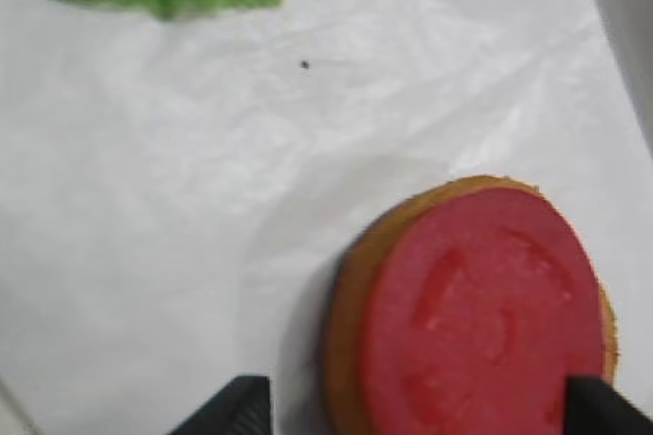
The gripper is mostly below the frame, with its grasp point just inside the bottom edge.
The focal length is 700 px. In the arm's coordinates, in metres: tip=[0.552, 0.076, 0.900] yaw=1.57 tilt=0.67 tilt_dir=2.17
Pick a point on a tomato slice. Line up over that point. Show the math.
Tomato slice: pixel (480, 340)
Where the gripper would land: (272, 371)
Gap right in the picture ≈ 0.047 m
Gap up in the picture ≈ 0.007 m
Picture right, in the arm's axes = (cos(yaw), sin(yaw)) = (cos(1.57), sin(1.57)) = (0.001, 1.000)
Picture up, in the arm's axes = (-sin(yaw), cos(yaw)) = (-1.000, 0.001)
Move = gap right * picture right + gap up * picture up = 0.047 * (0.001, 1.000) + 0.007 * (-1.000, 0.001) = (-0.007, 0.047) m
Target = tip + move = (0.552, 0.076) + (-0.007, 0.047) = (0.545, 0.123) m
Length of the move = sqrt((-0.007)^2 + 0.047^2) = 0.048 m
Lined up before the move (within 0.02 m)? 0.048 >= 0.02, so no
